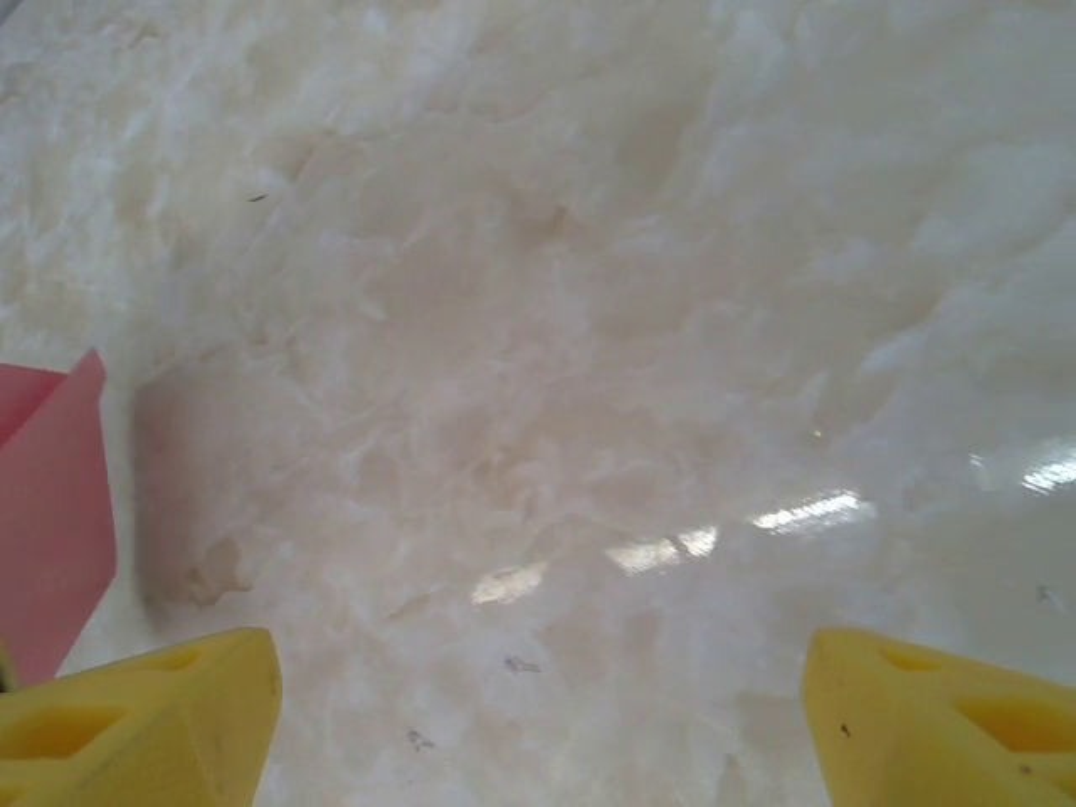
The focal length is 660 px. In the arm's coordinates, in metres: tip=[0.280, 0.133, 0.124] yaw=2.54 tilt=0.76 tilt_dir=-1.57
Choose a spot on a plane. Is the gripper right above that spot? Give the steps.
Plane: pixel (51, 506)
Where the gripper would land: (725, 583)
Error right in the picture: about -0.251 m
Error up in the picture: about 0.023 m
Picture right, in the arm's axes = (cos(yaw), sin(yaw)) = (cos(2.54), sin(2.54)) = (-0.824, 0.566)
Picture up, in the arm's axes = (-sin(yaw), cos(yaw)) = (-0.566, -0.824)
Move = error right * picture right + error up * picture up = -0.251 * (-0.824, 0.566) + 0.023 * (-0.566, -0.824) = (0.194, -0.161) m
Target = tip + move = (0.280, 0.133) + (0.194, -0.161) = (0.474, -0.028) m
Distance to move = sqrt(0.194^2 + (-0.161)^2) = 0.252 m
Lined up (within 0.02 m)? 0.252 >= 0.02, so no
